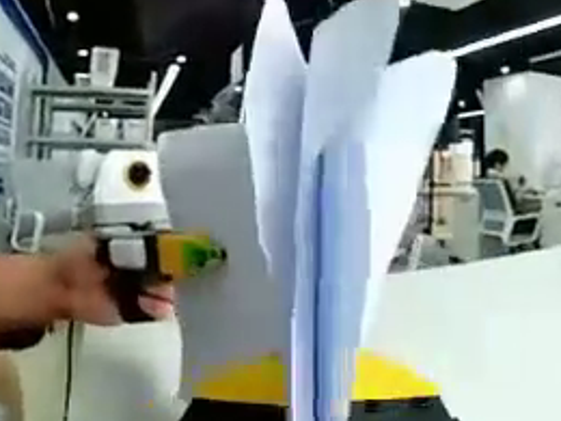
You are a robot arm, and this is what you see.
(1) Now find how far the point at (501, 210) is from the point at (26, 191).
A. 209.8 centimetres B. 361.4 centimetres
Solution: B.
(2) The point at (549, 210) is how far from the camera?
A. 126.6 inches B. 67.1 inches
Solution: A.
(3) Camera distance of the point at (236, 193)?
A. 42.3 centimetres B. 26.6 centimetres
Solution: B.
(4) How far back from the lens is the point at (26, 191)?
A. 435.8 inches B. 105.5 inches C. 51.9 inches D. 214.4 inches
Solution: B.
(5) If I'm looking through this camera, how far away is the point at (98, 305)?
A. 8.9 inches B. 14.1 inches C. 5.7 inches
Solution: B.
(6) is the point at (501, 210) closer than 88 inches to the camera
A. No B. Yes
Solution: A.
